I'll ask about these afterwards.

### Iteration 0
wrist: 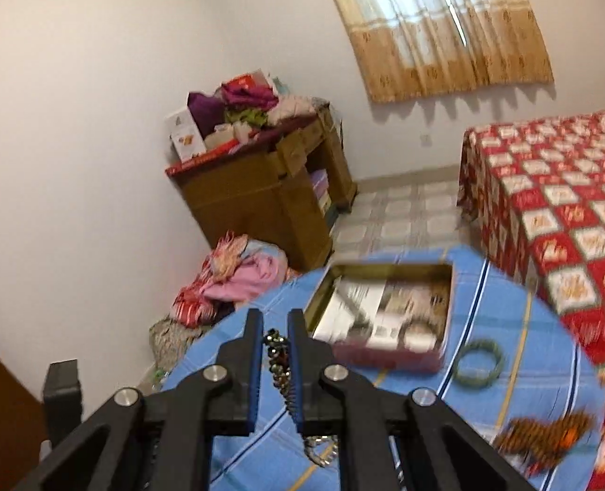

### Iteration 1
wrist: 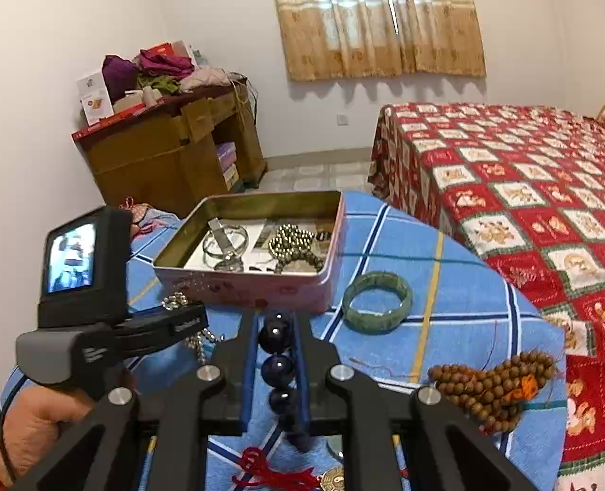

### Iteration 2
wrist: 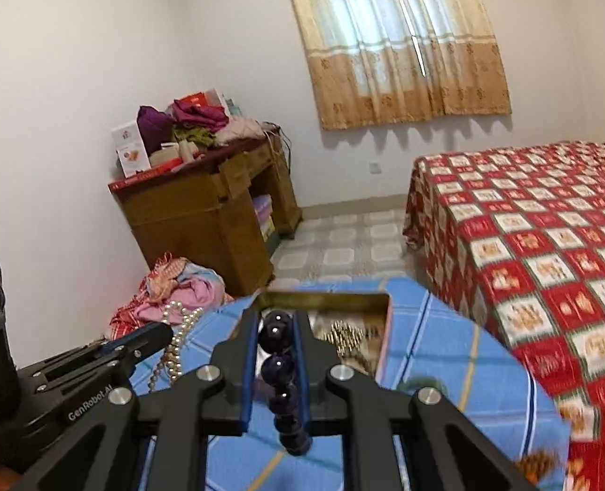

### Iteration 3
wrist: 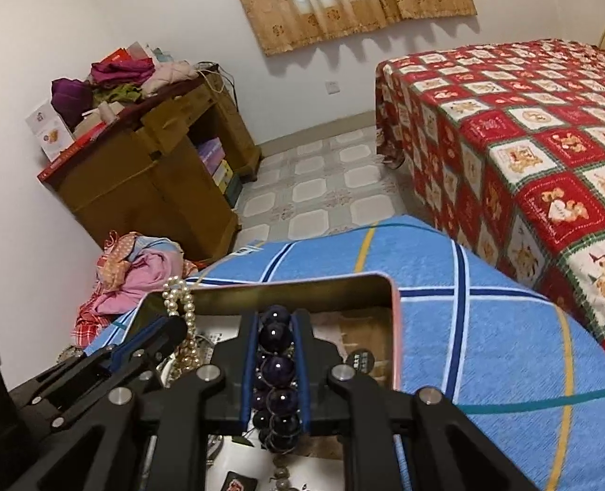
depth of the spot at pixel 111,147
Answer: 813 mm
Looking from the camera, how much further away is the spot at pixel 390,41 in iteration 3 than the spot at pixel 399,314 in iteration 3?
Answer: 1333 mm
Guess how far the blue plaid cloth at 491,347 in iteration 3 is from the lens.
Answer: 137 mm
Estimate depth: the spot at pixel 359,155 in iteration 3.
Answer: 1622 mm
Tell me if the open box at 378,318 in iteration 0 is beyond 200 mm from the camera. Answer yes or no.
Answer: yes
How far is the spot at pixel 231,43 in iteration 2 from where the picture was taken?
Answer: 1776 mm
